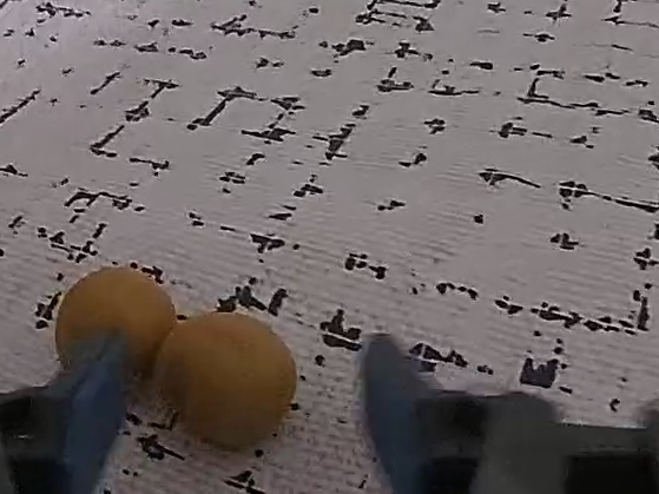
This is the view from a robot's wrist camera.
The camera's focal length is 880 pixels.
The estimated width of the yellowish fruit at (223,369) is 2.8 centimeters.
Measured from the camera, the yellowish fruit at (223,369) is 16.4 centimeters away.
